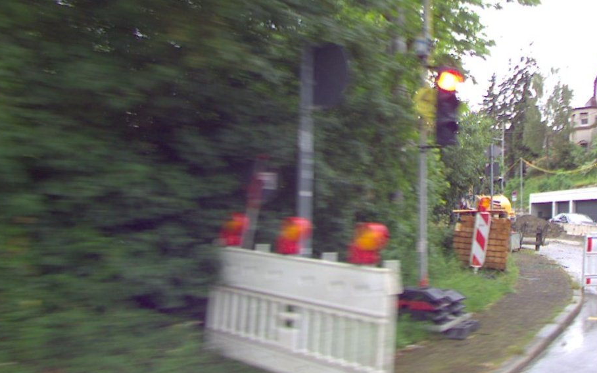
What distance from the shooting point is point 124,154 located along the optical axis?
5558 millimetres

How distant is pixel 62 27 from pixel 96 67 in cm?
88

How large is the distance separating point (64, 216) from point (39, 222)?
22 cm

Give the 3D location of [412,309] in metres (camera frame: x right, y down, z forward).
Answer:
(1.34, 1.38, 7.45)

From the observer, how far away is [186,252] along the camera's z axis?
19.9 ft

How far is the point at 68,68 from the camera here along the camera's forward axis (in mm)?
4839

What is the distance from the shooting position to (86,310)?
5.26 m

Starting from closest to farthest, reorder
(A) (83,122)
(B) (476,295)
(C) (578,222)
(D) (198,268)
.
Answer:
1. (A) (83,122)
2. (D) (198,268)
3. (B) (476,295)
4. (C) (578,222)

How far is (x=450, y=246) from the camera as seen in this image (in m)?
12.9

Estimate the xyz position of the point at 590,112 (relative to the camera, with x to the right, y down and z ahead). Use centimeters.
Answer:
(3111, -755, 6703)

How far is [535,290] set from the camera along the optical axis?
10.7m

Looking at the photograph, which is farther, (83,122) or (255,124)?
(255,124)

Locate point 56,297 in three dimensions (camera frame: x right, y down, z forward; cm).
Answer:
(-174, 78, 493)

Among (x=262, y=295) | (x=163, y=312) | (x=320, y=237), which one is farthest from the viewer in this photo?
(x=320, y=237)

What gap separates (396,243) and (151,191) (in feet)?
14.7

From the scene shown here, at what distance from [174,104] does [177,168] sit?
0.53m

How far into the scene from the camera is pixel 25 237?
16.2 feet

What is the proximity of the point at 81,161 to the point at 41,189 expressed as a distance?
0.33m

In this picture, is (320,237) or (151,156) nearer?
(151,156)

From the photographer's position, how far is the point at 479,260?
12.2 meters

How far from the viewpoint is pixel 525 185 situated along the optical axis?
63588 millimetres

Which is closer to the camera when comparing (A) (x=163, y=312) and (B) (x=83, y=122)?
(B) (x=83, y=122)

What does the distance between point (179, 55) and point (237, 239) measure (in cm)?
174
